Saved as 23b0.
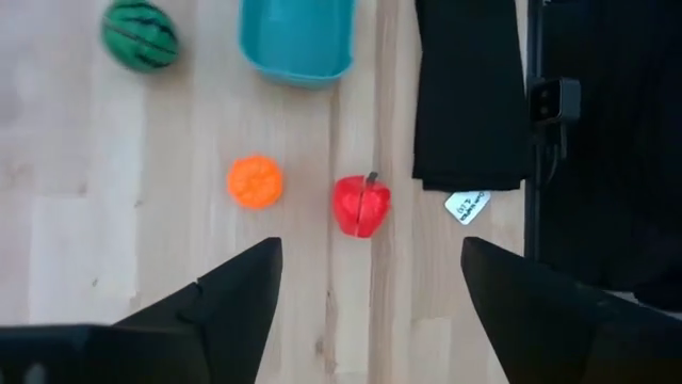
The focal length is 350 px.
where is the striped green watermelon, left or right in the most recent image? left
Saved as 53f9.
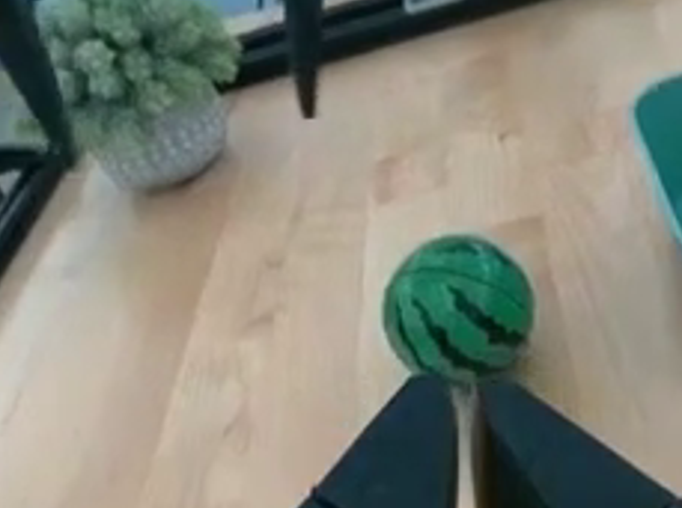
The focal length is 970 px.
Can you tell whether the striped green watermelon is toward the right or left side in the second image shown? right
